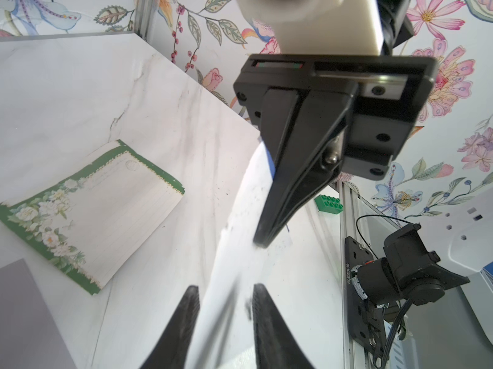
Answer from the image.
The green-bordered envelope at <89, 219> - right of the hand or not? No
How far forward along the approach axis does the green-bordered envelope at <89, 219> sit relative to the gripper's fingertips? It's 136 mm.
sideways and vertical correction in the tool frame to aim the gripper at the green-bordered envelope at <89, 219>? The gripper should go 163 mm left and 62 mm down.
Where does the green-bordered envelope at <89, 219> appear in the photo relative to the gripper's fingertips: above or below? The green-bordered envelope at <89, 219> appears above the gripper's fingertips in the photo.
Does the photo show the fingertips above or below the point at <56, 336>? The fingertips appear above the point at <56, 336> in the photo.
